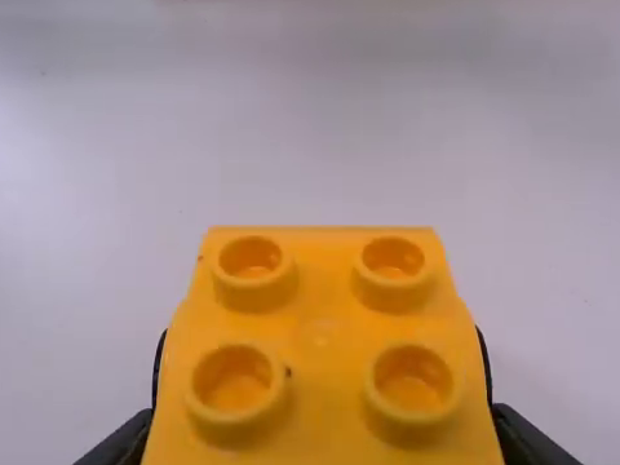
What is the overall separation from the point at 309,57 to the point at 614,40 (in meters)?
0.161

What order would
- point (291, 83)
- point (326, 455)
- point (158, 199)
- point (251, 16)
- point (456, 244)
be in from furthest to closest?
point (251, 16) > point (291, 83) > point (158, 199) > point (456, 244) > point (326, 455)

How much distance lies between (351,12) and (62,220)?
0.221 meters

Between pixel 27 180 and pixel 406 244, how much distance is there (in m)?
0.154

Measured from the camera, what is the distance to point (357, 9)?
12.41 inches

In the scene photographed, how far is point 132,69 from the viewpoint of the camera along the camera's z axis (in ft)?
0.852

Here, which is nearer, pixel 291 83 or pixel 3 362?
pixel 3 362

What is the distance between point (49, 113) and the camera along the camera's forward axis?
22.8 cm

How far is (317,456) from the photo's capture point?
0.221 feet

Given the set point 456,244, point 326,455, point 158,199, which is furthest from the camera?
point 158,199

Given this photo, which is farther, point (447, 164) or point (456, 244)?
point (447, 164)

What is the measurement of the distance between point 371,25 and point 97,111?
6.26 inches

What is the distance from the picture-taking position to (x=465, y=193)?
170 millimetres

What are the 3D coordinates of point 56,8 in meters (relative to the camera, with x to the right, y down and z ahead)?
(-0.167, -0.148, 0.342)

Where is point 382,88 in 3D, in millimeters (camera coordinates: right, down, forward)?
(33, -65, 232)

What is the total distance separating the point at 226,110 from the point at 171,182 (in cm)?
5.5

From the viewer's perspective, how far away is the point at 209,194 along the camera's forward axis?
17.6 centimetres

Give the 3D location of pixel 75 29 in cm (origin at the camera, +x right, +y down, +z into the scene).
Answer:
(-14.0, -12.2, 31.0)

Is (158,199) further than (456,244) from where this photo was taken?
Yes

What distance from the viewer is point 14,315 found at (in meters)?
0.138

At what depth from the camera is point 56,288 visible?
0.145m

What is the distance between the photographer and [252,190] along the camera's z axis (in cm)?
17.6
